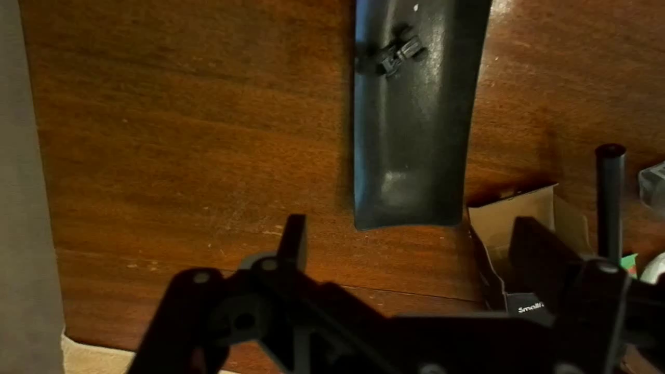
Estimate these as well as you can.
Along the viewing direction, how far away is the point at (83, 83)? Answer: 30.2 cm.
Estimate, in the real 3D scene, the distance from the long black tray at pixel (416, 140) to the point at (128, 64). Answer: 24.0 cm.
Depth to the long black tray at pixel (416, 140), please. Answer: 32.9 cm.
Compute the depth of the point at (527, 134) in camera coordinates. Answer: 35.0 cm.
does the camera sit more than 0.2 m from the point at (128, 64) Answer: Yep.
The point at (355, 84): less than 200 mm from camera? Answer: Nope.
